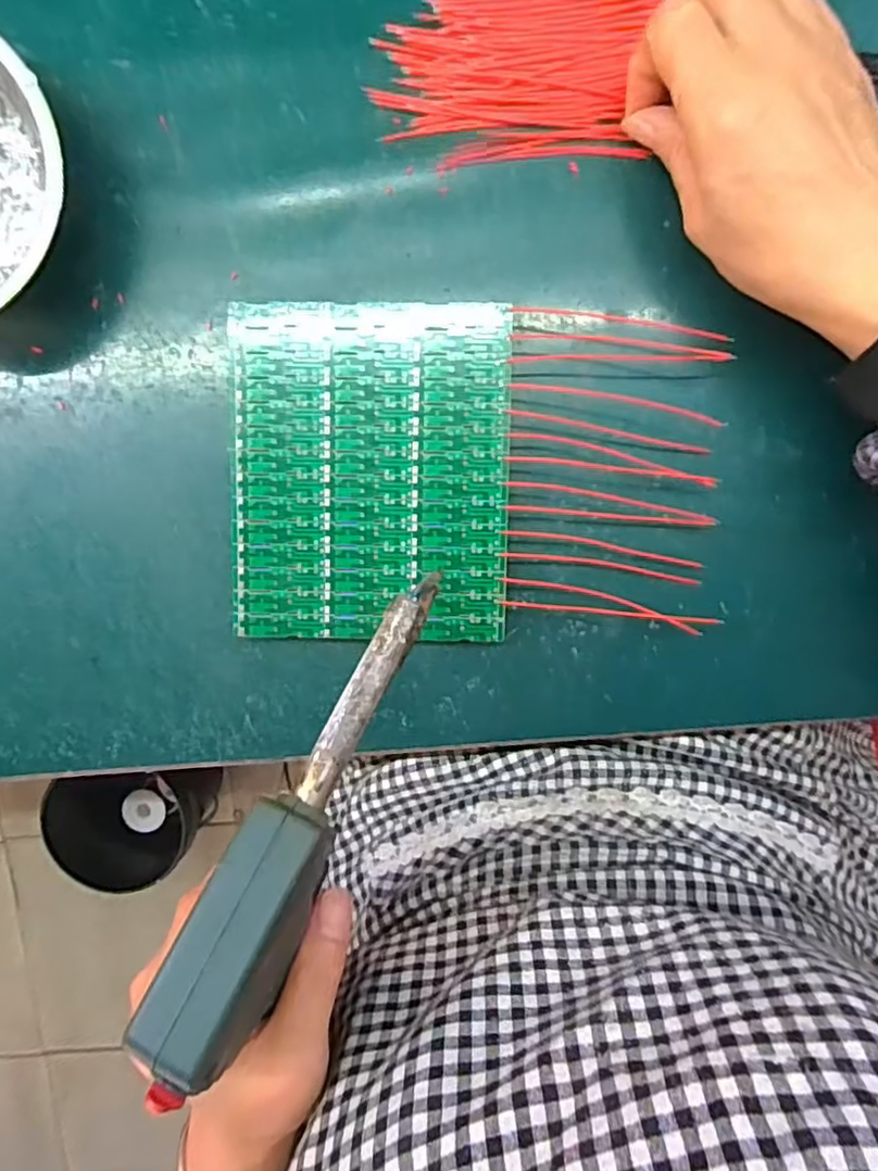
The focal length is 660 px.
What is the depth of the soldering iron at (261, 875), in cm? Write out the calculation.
Edge pixels: (437, 579), (148, 1110)
True span across the view ≈ 21.9 cm
Span in the image = √((437 − 148)² + (1110 − 579)²) = 605 px
Distance from the camera = focal length × true span / span in the image = 660 × 21.9 / 605 = 23.9 cm
